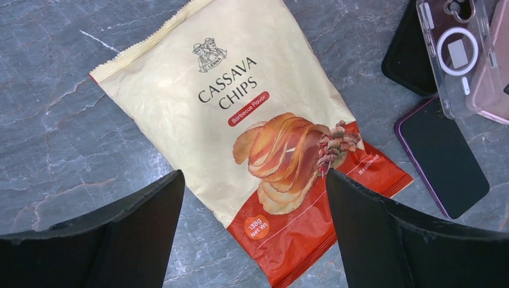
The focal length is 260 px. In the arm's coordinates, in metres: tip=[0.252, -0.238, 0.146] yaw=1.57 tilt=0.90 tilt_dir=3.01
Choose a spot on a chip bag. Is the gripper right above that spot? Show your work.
Chip bag: at (221, 87)
Going straight down, the gripper lands at: (238, 164)
Error right in the picture ≈ -0.017 m
Error up in the picture ≈ 0.074 m
Picture right, in the arm's axes = (cos(yaw), sin(yaw)) = (cos(1.57), sin(1.57)) = (0.001, 1.000)
Picture up, in the arm's axes = (-sin(yaw), cos(yaw)) = (-1.000, 0.001)
Move = error right * picture right + error up * picture up = -0.017 * (0.001, 1.000) + 0.074 * (-1.000, 0.001) = (-0.074, -0.017) m
New position = tip + move = (0.252, -0.238) + (-0.074, -0.017) = (0.178, -0.255) m
Distance to move = sqrt((-0.074)^2 + (-0.017)^2) = 0.076 m
Lined up (within 0.02 m)? 0.076 >= 0.02, so no
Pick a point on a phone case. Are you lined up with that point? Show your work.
Phone case: at (458, 38)
Going straight down, the gripper lands at: (238, 164)
Error right in the picture ≈ 0.261 m
Error up in the picture ≈ 0.145 m
Picture right, in the arm's axes = (cos(yaw), sin(yaw)) = (cos(1.57), sin(1.57)) = (0.001, 1.000)
Picture up, in the arm's axes = (-sin(yaw), cos(yaw)) = (-1.000, 0.001)
Move = error right * picture right + error up * picture up = 0.261 * (0.001, 1.000) + 0.145 * (-1.000, 0.001) = (-0.145, 0.261) m
New position = tip + move = (0.252, -0.238) + (-0.145, 0.261) = (0.107, 0.023) m
Distance to move = sqrt((-0.145)^2 + 0.261^2) = 0.299 m
Lined up (within 0.02 m)? 0.299 >= 0.02, so no
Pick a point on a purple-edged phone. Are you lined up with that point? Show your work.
Purple-edged phone: at (428, 133)
Going straight down, the gripper lands at: (238, 164)
Error right in the picture ≈ 0.230 m
Error up in the picture ≈ 0.033 m
Picture right, in the arm's axes = (cos(yaw), sin(yaw)) = (cos(1.57), sin(1.57)) = (0.001, 1.000)
Picture up, in the arm's axes = (-sin(yaw), cos(yaw)) = (-1.000, 0.001)
Move = error right * picture right + error up * picture up = 0.230 * (0.001, 1.000) + 0.033 * (-1.000, 0.001) = (-0.033, 0.230) m
New position = tip + move = (0.252, -0.238) + (-0.033, 0.230) = (0.219, -0.008) m
Distance to move = sqrt((-0.033)^2 + 0.230^2) = 0.232 m
Lined up (within 0.02 m)? 0.232 >= 0.02, so no
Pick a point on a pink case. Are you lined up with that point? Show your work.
Pink case: at (495, 112)
Going straight down, the gripper lands at: (238, 164)
Error right in the picture ≈ 0.329 m
Error up in the picture ≈ 0.060 m
Picture right, in the arm's axes = (cos(yaw), sin(yaw)) = (cos(1.57), sin(1.57)) = (0.001, 1.000)
Picture up, in the arm's axes = (-sin(yaw), cos(yaw)) = (-1.000, 0.001)
Move = error right * picture right + error up * picture up = 0.329 * (0.001, 1.000) + 0.060 * (-1.000, 0.001) = (-0.060, 0.329) m
New position = tip + move = (0.252, -0.238) + (-0.060, 0.329) = (0.192, 0.091) m
Distance to move = sqrt((-0.060)^2 + 0.329^2) = 0.334 m
Lined up (within 0.02 m)? 0.334 >= 0.02, so no
